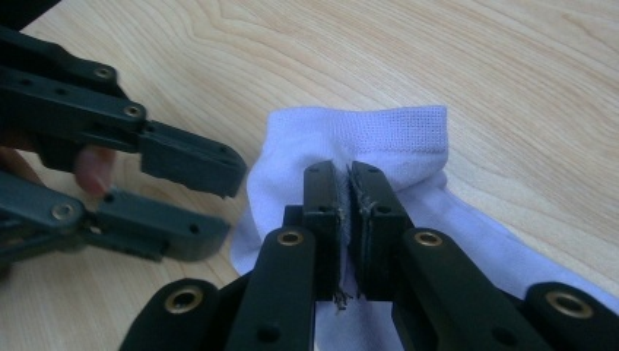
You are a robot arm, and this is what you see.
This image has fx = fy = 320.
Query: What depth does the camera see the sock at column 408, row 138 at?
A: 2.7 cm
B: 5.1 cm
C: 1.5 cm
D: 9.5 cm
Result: D
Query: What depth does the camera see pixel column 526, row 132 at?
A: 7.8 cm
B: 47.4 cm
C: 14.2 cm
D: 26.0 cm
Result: C
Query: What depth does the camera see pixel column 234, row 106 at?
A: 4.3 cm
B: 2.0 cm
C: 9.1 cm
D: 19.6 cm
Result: D
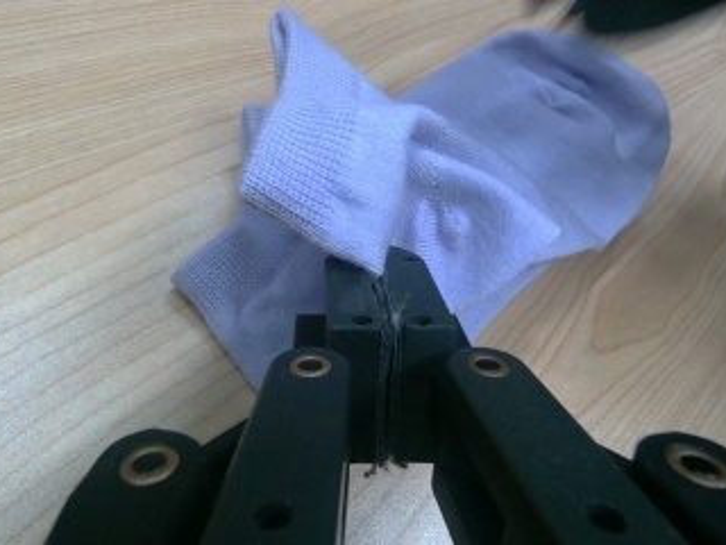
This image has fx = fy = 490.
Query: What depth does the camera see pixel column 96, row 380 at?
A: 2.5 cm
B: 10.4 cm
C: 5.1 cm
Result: B
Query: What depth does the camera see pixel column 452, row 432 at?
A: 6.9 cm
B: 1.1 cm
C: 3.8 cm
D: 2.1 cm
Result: A
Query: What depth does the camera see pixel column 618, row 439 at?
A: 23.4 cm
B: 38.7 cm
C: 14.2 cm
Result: C
